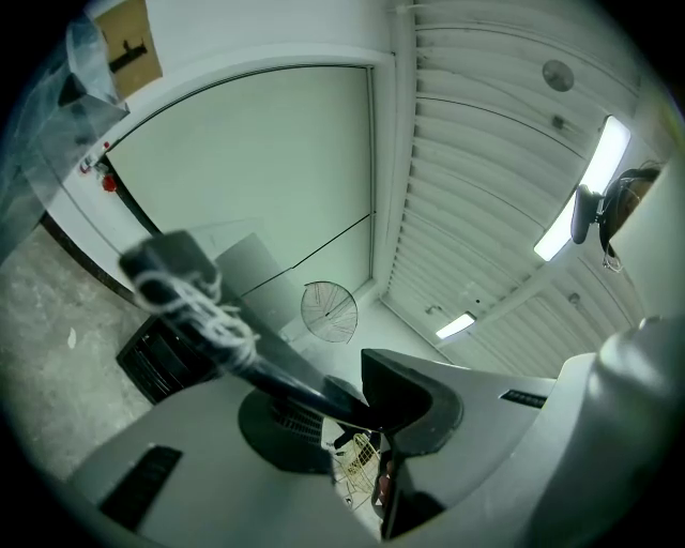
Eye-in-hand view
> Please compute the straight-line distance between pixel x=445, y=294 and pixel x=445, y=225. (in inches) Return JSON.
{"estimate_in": 49.4}
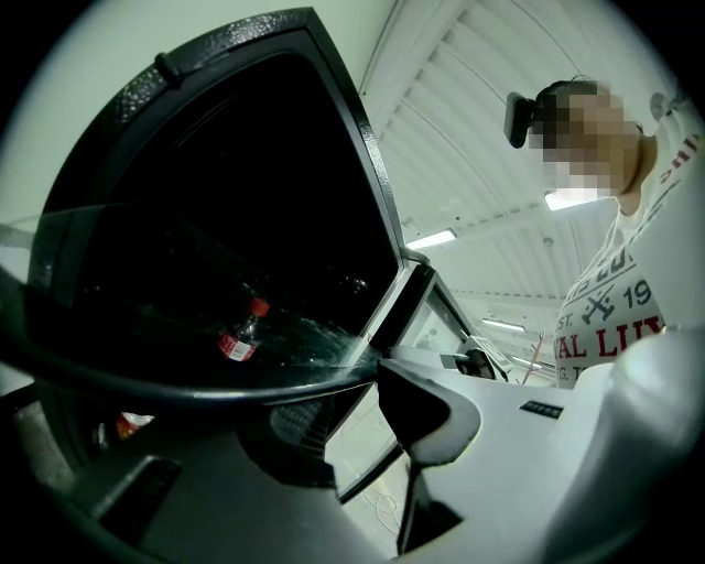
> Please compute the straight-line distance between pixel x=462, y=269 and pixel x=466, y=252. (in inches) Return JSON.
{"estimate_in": 22.2}
